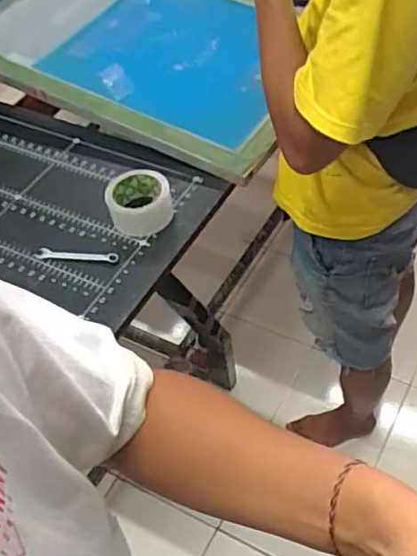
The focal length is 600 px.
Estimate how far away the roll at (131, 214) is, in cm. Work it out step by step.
Edges: (104, 202), (173, 203)
True size across the view ≈ 10.9 cm
Size in the image = sqrt((173 - 104)^2 + (203 - 202)^2) = 69 px
Depth = focal length * true size / size in the image = 600 * 10.9 / 69 = 94.8 cm
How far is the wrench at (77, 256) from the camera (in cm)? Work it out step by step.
Edges: (35, 254), (119, 258)
True size across the view ≈ 12.8 cm
Size in the image = sqrt((119 - 35)^2 + (258 - 254)^2) = 84 px
Depth = focal length * true size / size in the image = 600 * 12.8 / 84 = 91.4 cm
